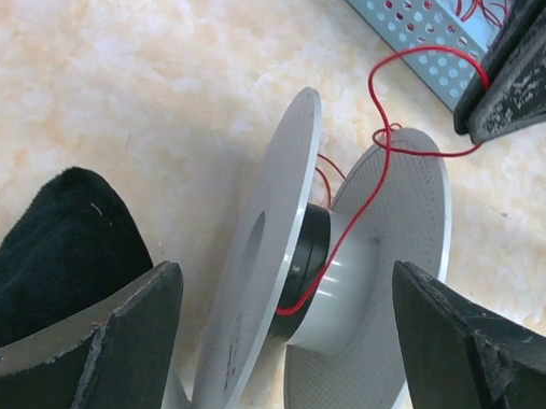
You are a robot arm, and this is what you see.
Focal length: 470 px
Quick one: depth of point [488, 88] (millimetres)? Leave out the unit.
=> 176
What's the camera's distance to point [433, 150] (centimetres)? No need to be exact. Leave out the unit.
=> 23
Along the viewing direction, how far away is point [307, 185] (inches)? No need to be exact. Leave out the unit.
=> 7
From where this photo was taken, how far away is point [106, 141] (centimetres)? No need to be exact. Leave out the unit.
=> 37
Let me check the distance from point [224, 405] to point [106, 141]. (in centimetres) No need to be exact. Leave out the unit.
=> 25
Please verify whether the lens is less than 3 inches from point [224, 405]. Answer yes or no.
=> No
